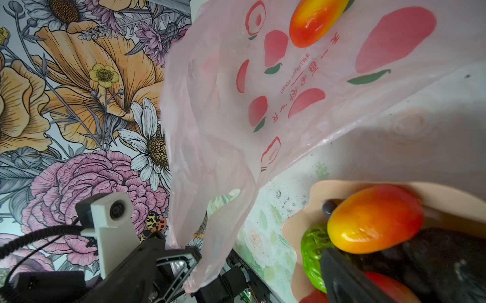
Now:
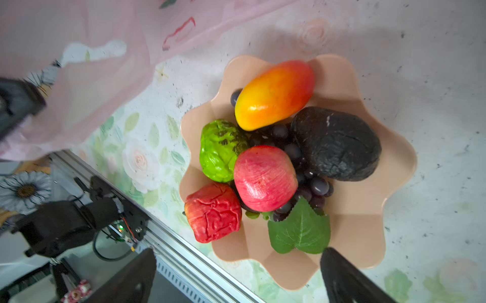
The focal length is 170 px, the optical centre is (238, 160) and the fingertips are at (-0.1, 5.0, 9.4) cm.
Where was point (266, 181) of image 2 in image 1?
out of view
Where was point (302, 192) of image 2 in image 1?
out of view
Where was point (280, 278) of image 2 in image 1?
out of view
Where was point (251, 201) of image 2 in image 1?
out of view
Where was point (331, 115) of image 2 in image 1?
[462, 263]
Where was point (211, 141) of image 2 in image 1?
[311, 259]
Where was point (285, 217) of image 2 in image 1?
out of view
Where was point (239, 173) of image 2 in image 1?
out of view
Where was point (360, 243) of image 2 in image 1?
out of view
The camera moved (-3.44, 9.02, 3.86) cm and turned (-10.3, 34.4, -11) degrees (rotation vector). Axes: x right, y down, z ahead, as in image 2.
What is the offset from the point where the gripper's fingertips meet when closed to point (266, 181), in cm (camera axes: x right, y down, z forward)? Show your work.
Same point in image 1: out of view, so can't triangulate
Depth by eye ≈ 14.3 cm
Right of the camera = (x - centre x) * depth / focal length = (266 - 238) * 14.3 / 170 = 2.4 cm
Down from the camera = (y - centre y) * depth / focal length = (181 - 160) * 14.3 / 170 = 1.8 cm
From the fingertips = (right, down, depth) - fingertips = (2.4, 1.8, 14.3) - (-0.1, 5.0, 9.4) = (2.5, -3.2, 4.9) cm
Between the fingers? no
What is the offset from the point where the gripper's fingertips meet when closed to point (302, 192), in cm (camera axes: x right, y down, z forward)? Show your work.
Same point in image 1: out of view, so can't triangulate
Depth by eye ≈ 17.7 cm
Right of the camera ≈ 6.7 cm
Down from the camera ≈ 3.1 cm
From the fingertips = (right, down, depth) - fingertips = (6.7, 3.1, 17.7) - (-0.1, 5.0, 9.4) = (6.8, -1.9, 8.3) cm
Between the fingers? no
